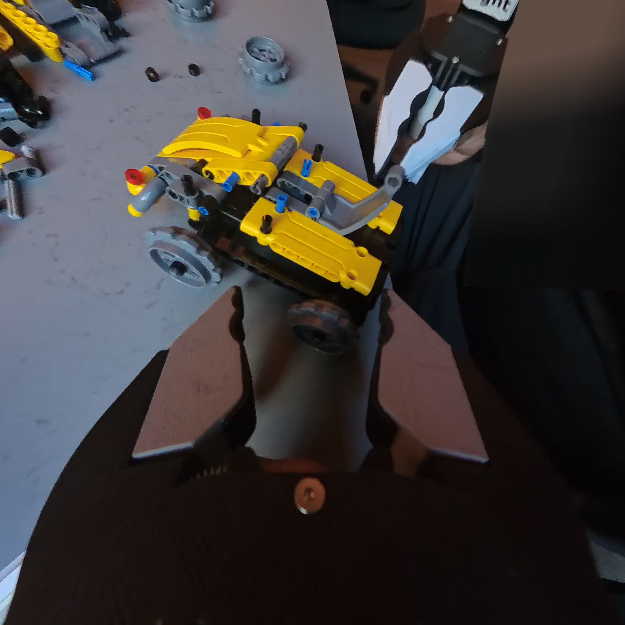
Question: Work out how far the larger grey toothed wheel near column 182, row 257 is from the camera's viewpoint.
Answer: Its depth is about 123 mm.

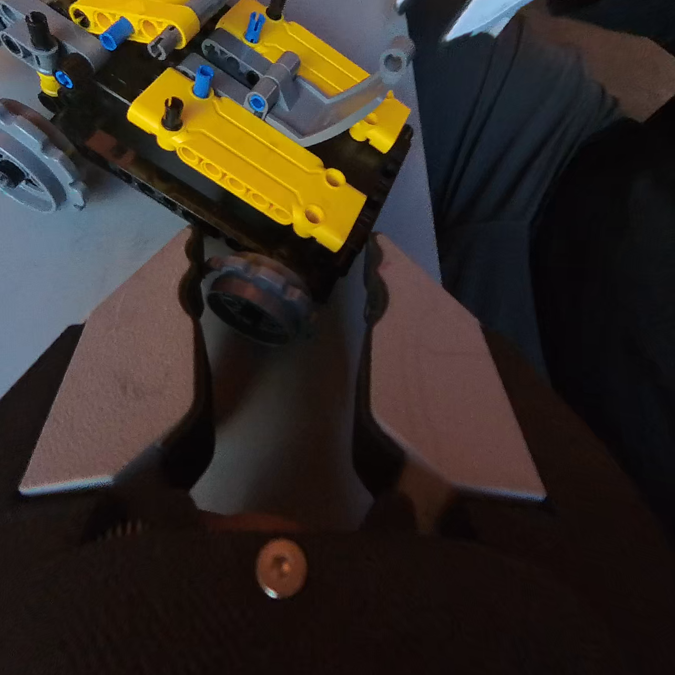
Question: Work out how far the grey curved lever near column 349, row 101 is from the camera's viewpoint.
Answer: Its depth is about 116 mm.

